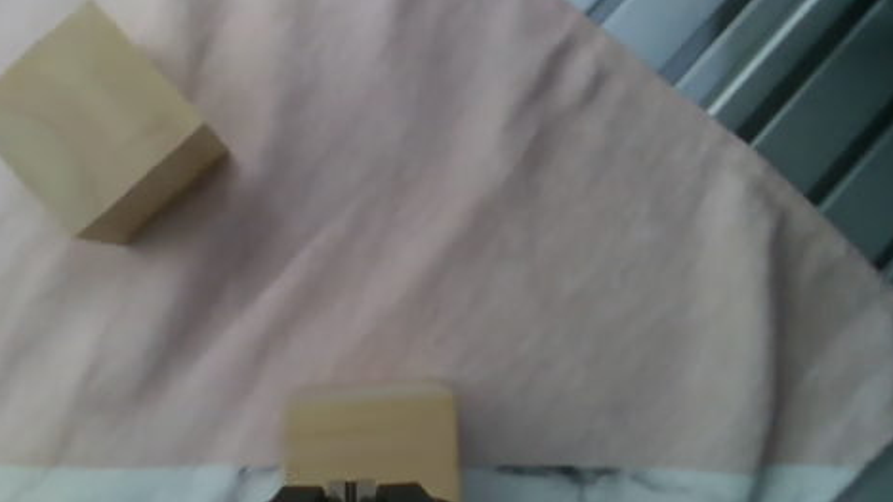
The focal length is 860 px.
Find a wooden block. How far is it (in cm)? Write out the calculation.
Location: (83, 115)
Edges: (25, 52), (163, 205)
Apparent span = √((163 − 25)² + (205 − 52)²) = 206 px
True span ≈ 7.3 cm
Distance = focal length × true span / apparent span = 860 × 7.3 / 206 = 30.5 cm
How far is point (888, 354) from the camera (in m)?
0.360
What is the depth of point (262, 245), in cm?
35.5
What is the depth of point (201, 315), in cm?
35.3
